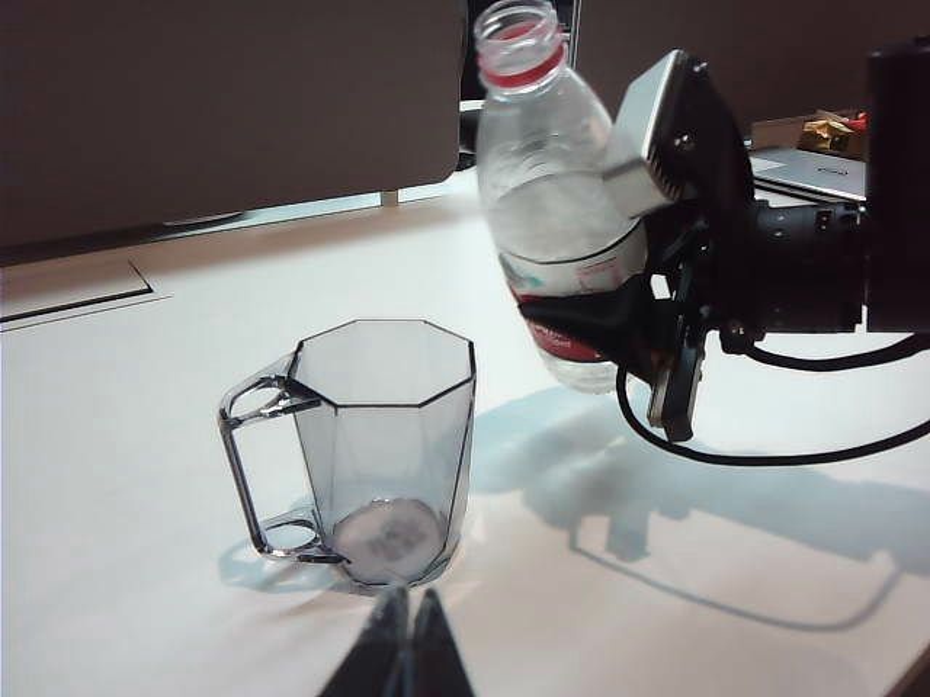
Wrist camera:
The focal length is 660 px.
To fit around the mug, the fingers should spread 10.0 cm.
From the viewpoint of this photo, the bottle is 29.5 cm away.
